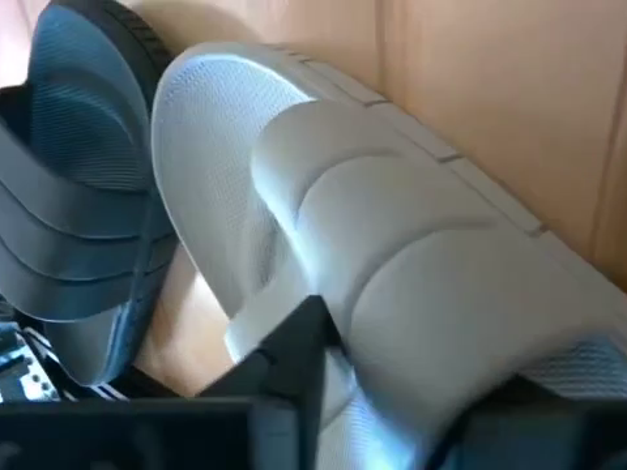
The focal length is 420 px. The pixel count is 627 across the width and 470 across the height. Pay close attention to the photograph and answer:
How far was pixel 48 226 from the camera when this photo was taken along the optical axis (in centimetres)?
16.9

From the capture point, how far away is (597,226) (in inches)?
3.88

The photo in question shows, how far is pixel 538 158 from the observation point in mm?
101

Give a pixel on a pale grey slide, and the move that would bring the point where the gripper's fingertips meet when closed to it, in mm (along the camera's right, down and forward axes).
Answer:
(414,261), offset (8, -15, -33)

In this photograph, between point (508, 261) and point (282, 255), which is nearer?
point (508, 261)

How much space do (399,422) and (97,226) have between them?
5.65 inches

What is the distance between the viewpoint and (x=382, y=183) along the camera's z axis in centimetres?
8.7

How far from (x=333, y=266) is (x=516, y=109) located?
59 mm

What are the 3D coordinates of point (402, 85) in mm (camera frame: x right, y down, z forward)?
(24, -41, 115)

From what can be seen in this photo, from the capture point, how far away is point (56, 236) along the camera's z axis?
170 millimetres

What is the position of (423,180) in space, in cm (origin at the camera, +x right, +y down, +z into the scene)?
(2.3, -1.1, 8.8)

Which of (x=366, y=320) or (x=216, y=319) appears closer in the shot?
(x=366, y=320)

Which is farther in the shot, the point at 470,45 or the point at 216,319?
the point at 216,319

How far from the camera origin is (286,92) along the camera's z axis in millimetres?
111

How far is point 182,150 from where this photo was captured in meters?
0.141

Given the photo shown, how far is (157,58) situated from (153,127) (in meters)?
0.030

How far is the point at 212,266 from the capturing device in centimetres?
15.8

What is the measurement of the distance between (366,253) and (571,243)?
0.058 m
